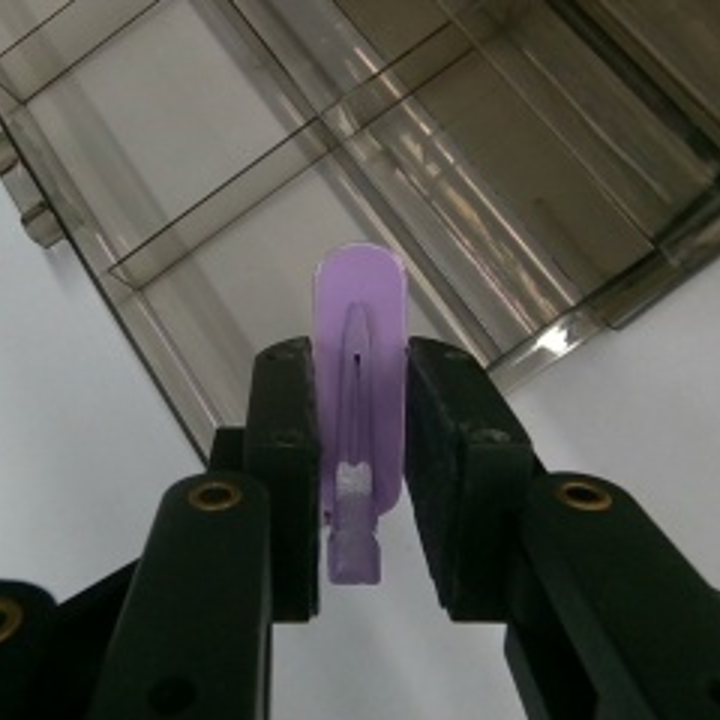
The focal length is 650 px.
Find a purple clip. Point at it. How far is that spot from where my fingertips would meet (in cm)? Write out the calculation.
Where the fingertips would meet: at (359, 397), depth ≈ 11.2 cm
Purple clip: at (358, 286), depth ≈ 9.1 cm
Forward = object depth − fingertip depth = 9.1 − 11.2 = -2.1 cm
Right of the fingertips ≈ -0.2 cm
Down from the fingertips ≈ -1.7 cm
Distance = √(forward² + right² + down²) = √((-2.1)² + (-0.2)² + (-1.7)²) = 2.7 cm
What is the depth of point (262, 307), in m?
0.169
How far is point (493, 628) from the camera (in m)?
0.147
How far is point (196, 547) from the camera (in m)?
0.063
